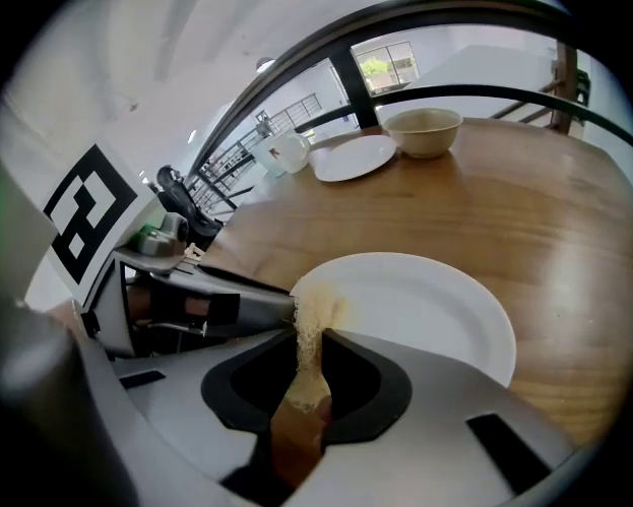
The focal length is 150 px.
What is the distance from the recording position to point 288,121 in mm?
3373

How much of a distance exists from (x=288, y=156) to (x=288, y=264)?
0.260 m

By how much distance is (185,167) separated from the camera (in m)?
3.132

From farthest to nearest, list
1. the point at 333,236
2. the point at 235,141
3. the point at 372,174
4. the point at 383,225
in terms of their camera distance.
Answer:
the point at 235,141, the point at 372,174, the point at 333,236, the point at 383,225

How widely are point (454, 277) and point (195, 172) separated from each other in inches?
63.58

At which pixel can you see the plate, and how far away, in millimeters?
[417, 307], 97 millimeters

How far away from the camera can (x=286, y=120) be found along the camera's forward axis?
131.85 inches

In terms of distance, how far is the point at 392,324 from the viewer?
0.100m

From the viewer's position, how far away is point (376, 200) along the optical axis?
0.179 metres

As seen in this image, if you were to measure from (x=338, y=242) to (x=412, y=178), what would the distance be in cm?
12.9

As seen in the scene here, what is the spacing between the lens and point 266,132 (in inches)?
134.71

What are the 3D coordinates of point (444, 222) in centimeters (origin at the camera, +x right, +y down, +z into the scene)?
(12.2, -3.0, 12.2)

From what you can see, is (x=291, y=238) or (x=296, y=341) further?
(x=291, y=238)

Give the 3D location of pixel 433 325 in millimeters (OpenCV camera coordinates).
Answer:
(79, 49, 85)

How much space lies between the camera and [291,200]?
28.3cm

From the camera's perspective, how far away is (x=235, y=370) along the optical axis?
2.04 inches

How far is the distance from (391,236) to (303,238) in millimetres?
111

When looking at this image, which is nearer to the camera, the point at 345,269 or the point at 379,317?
the point at 379,317
